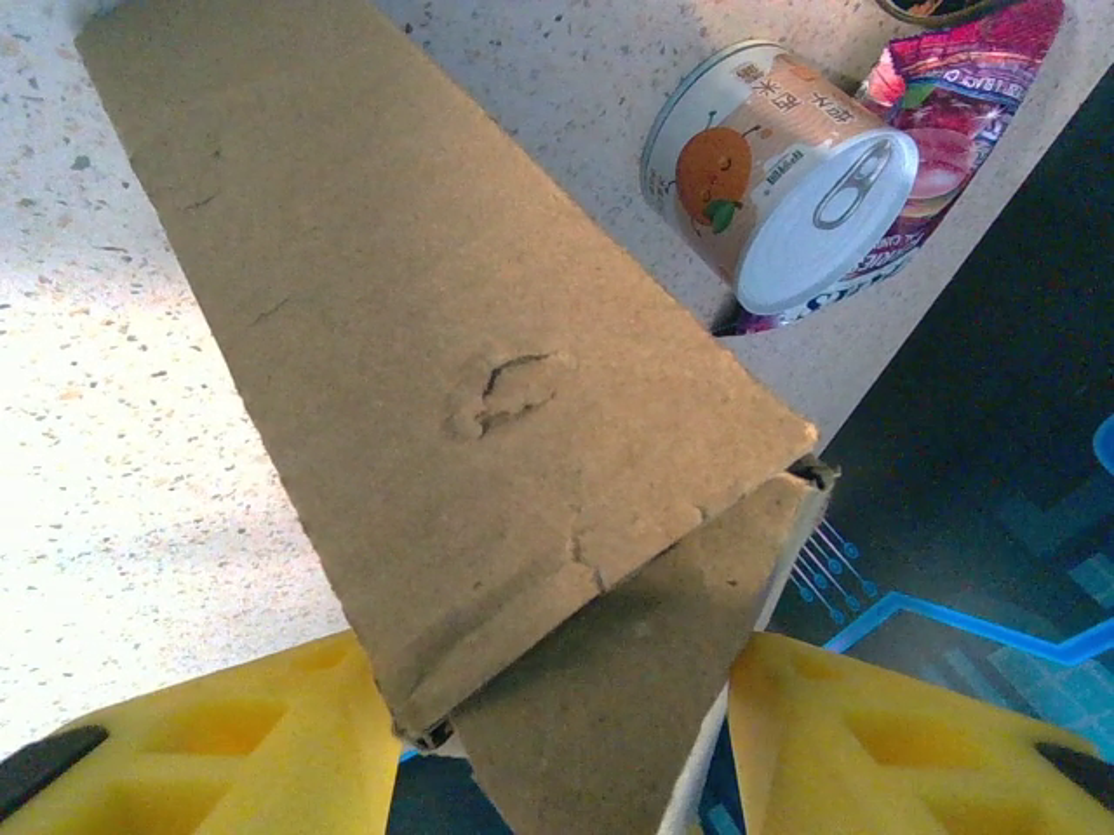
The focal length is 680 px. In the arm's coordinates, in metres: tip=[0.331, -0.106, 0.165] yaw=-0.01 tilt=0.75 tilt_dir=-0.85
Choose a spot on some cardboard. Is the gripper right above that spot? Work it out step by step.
Cardboard: pixel (496, 421)
Spot straight below the gripper: (236, 102)
Gap right in the picture ≈ 0.005 m
Gap up in the picture ≈ 0.027 m (measured parallel to the ground, though from here the point appears below the landing spot)
Picture right, in the arm's axes = (cos(yaw), sin(yaw)) = (cos(-0.01), sin(-0.01)) = (1.000, -0.010)
Picture up, in the arm's axes = (-sin(yaw), cos(yaw)) = (0.010, 1.000)
Move = gap right × picture right + gap up × picture up = 0.005 × (1.000, -0.010) + 0.027 × (0.010, 1.000) = (0.005, 0.027) m
Target = tip + move = (0.331, -0.106) + (0.005, 0.027) = (0.336, -0.079) m
Distance to move = √(0.005² + 0.027²) = 0.027 m
Lined up (within 0.02 m)? 0.027 ≥ 0.02, so no
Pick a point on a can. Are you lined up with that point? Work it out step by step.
Can: pixel (778, 178)
Spot straight below the gripper: (236, 102)
Gap right in the picture ≈ 0.137 m
Gap up in the picture ≈ -0.041 m
Picture right, in the arm's axes = (cos(yaw), sin(yaw)) = (cos(-0.01), sin(-0.01)) = (1.000, -0.010)
Picture up, in the arm's axes = (-sin(yaw), cos(yaw)) = (0.010, 1.000)
Move = gap right × picture right + gap up × picture up = 0.137 × (1.000, -0.010) + (-0.041) × (0.010, 1.000) = (0.137, -0.042) m
Target = tip + move = (0.331, -0.106) + (0.137, -0.042) = (0.468, -0.148) m
Distance to move = √(0.137² + (-0.042)²) = 0.143 m
Lined up (within 0.02 m)? 0.143 ≥ 0.02, so no
